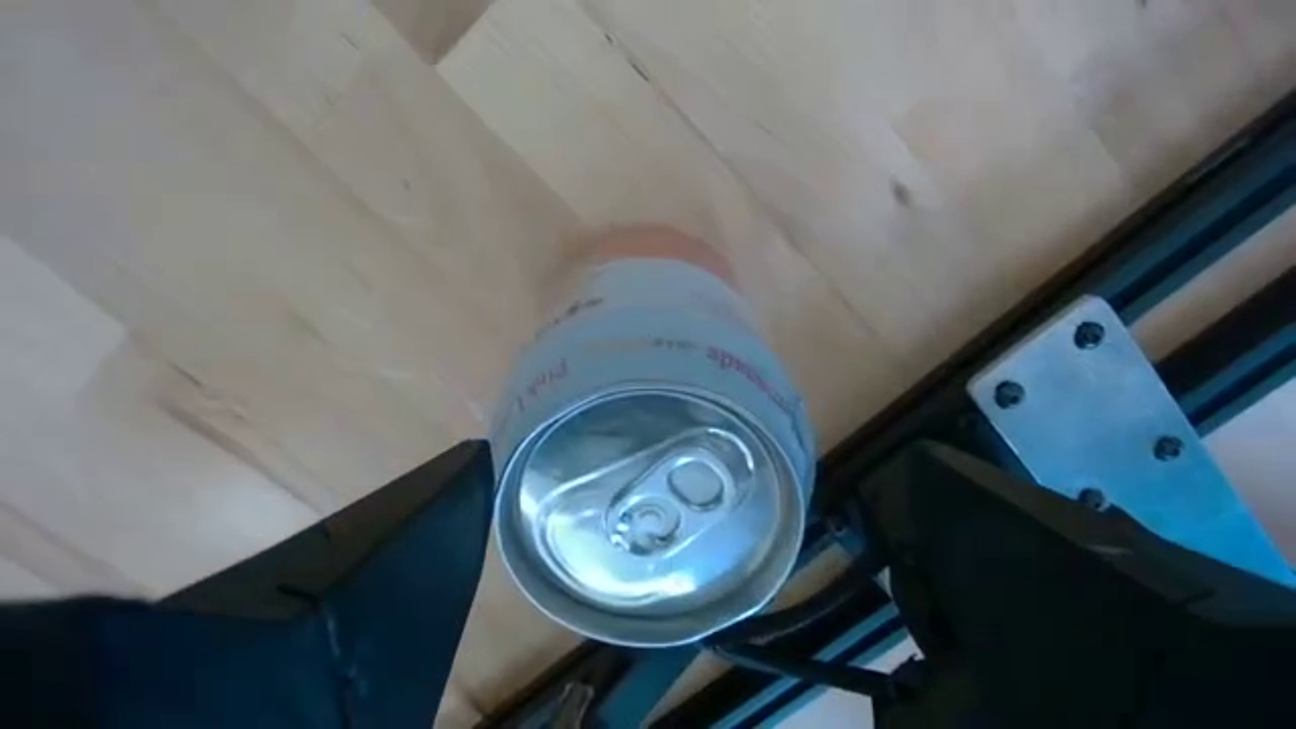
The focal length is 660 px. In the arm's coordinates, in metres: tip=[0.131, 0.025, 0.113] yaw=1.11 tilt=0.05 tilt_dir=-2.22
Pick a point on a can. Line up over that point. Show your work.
Can: at (655, 444)
Where the gripper would land: (709, 448)
Gap right in the image: about -0.010 m
Gap up in the image: about 0.000 m
Image right, in the arm's axes = (cos(yaw), sin(yaw)) = (cos(1.11), sin(1.11)) = (0.445, 0.896)
Image up, in the arm's axes = (-sin(yaw), cos(yaw)) = (-0.896, 0.445)
Move = gap right * image right + gap up * image up = -0.010 * (0.445, 0.896) + 0.000 * (-0.896, 0.445) = (-0.004, -0.009) m
Goal = tip + move = (0.131, 0.025) + (-0.004, -0.009) = (0.127, 0.016) m
Length of the move = sqrt((-0.004)^2 + (-0.009)^2) = 0.010 m
Lined up already (within 0.02 m)? 0.010 < 0.02, so yes
